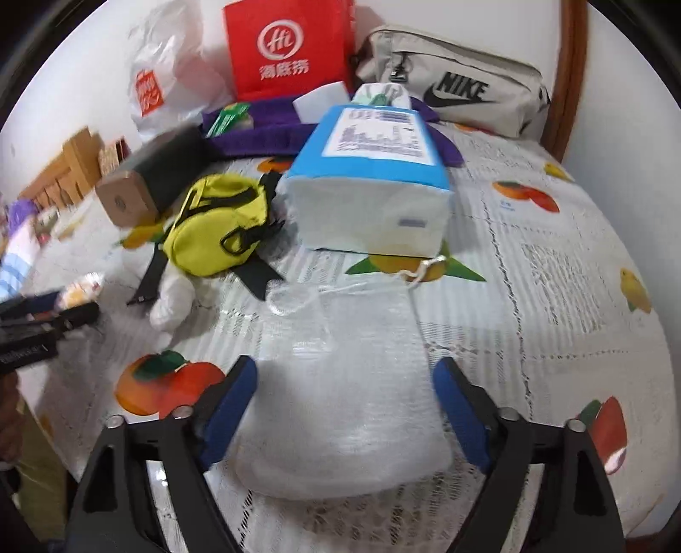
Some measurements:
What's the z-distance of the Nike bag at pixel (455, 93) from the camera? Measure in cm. 32.2 cm
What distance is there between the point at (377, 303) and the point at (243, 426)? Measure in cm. 9.3 cm
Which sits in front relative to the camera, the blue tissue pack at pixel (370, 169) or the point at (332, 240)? the blue tissue pack at pixel (370, 169)
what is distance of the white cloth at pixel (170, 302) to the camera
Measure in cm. 11.9 cm
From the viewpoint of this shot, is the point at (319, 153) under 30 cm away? yes
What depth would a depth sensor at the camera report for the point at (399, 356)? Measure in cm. 12.2 cm
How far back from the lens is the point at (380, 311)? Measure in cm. 13.9 cm
